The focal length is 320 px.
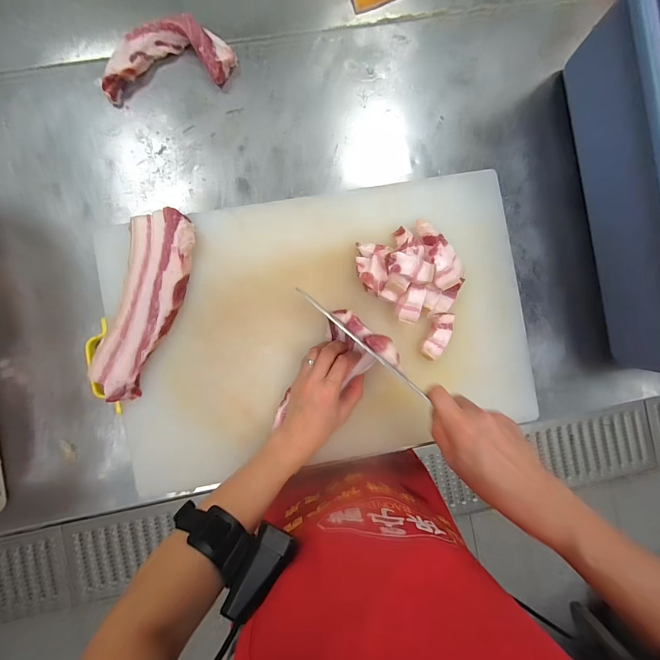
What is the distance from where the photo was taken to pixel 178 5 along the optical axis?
45.1cm

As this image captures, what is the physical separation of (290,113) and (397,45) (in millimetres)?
186

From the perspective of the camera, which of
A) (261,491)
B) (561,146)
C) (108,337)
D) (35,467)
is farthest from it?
(561,146)

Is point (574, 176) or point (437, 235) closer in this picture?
point (437, 235)

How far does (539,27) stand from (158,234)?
62.6cm

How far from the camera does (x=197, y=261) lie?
0.414 metres

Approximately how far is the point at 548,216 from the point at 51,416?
75.6cm

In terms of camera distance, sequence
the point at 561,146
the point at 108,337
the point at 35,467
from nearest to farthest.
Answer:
1. the point at 108,337
2. the point at 35,467
3. the point at 561,146

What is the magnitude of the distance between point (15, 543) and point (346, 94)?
1.893 meters

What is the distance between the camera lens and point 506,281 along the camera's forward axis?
437 mm

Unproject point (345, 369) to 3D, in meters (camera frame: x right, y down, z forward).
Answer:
(0.017, 0.044, 0.360)

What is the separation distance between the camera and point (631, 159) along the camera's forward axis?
0.377 m

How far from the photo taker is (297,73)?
0.453 meters

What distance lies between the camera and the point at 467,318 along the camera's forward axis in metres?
0.436

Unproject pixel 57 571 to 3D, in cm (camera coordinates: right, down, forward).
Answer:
(-109.5, 97.1, 128.3)

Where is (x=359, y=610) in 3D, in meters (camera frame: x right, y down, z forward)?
(0.018, 0.174, 0.198)

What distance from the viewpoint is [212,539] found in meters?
0.286

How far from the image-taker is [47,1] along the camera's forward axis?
1.440 feet

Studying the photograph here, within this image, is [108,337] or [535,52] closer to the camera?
[108,337]

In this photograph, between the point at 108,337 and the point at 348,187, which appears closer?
the point at 108,337

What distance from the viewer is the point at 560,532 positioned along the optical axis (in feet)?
0.796

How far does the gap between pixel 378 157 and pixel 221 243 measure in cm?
25.0

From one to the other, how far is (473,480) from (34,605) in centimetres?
189.1
